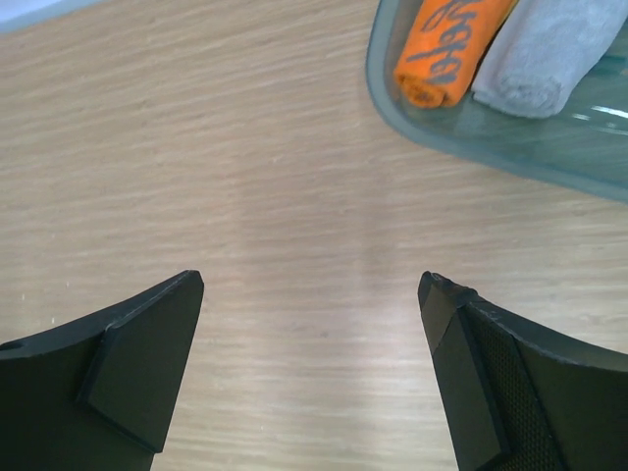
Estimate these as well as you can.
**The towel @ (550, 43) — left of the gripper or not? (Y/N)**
N.

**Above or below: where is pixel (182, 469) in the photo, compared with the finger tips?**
Below.

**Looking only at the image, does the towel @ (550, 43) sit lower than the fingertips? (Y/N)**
N.

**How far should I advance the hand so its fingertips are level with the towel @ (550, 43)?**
Roughly 22.0 cm.

